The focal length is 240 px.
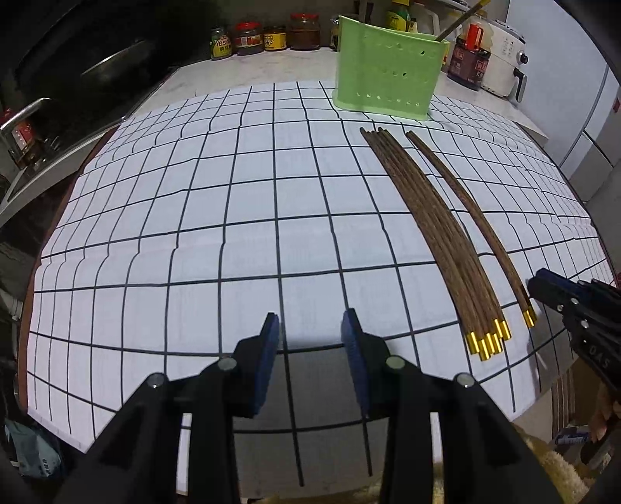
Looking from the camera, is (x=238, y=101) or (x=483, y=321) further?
(x=238, y=101)

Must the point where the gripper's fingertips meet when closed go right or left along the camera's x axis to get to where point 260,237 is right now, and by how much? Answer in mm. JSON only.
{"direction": "left", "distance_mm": 35}

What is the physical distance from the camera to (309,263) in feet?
0.520

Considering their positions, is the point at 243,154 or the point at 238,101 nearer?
the point at 243,154

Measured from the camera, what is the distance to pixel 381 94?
248 millimetres

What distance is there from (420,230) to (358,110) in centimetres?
20.4

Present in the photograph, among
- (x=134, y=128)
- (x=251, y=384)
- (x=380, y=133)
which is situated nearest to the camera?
(x=251, y=384)

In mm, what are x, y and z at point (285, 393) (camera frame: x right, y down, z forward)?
(-14, 75, 120)

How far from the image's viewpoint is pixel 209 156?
0.708 ft

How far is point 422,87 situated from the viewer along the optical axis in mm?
230

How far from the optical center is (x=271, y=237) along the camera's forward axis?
0.550ft

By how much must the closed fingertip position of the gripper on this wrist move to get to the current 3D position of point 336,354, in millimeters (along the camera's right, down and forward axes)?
(16, 20, 1)

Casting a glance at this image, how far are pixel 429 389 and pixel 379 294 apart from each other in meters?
0.084

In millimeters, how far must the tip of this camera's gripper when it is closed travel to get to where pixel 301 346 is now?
16

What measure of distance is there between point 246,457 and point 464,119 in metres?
0.520

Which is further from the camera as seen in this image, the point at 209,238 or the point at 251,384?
the point at 209,238

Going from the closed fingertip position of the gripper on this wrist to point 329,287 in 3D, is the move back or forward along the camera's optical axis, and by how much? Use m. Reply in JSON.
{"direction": "forward", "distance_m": 0.021}

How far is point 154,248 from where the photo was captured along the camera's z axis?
161 millimetres

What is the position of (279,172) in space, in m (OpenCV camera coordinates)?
(-0.027, -0.080, 0.203)

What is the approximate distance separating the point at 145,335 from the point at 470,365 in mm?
222

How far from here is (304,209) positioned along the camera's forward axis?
18.2cm

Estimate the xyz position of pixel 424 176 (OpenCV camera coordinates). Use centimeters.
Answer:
(11.2, -8.4, 20.5)

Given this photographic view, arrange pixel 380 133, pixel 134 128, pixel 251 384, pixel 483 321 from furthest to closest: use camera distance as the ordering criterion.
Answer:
pixel 134 128 > pixel 380 133 > pixel 483 321 > pixel 251 384

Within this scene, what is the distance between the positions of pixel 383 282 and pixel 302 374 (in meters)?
0.079

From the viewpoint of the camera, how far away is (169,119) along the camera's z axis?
0.274m

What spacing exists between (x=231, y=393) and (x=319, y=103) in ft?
1.128

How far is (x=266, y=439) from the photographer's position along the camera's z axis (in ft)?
0.347
